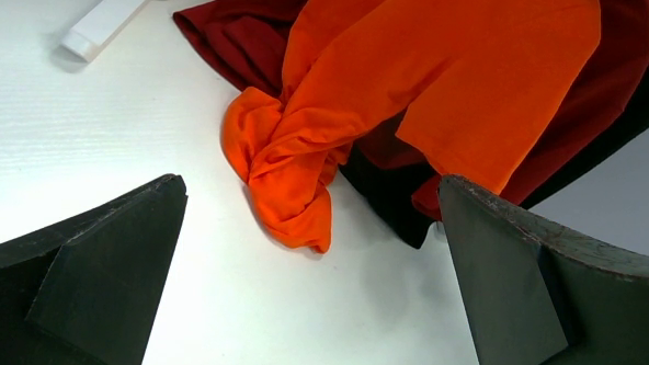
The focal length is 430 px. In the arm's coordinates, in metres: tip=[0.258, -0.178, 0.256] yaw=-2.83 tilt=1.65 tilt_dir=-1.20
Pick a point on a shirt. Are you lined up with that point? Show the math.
Shirt: at (300, 208)
Where the gripper would land if it went straight down: (92, 361)
Error right in the image ≈ 0.149 m
Error up in the image ≈ 0.177 m
Image right, in the arm's axes = (cos(yaw), sin(yaw)) = (cos(-2.83), sin(-2.83)) = (-0.952, -0.307)
Image up, in the arm's axes = (-sin(yaw), cos(yaw)) = (0.307, -0.952)
Move = error right · image right + error up · image up = 0.149 · (-0.952, -0.307) + 0.177 · (0.307, -0.952) = (-0.088, -0.214) m
New position = tip + move = (0.258, -0.178) + (-0.088, -0.214) = (0.170, -0.392) m
Length of the move = √((-0.088)² + (-0.214)²) = 0.231 m
Lined up (within 0.02 m)? 0.231 ≥ 0.02, so no
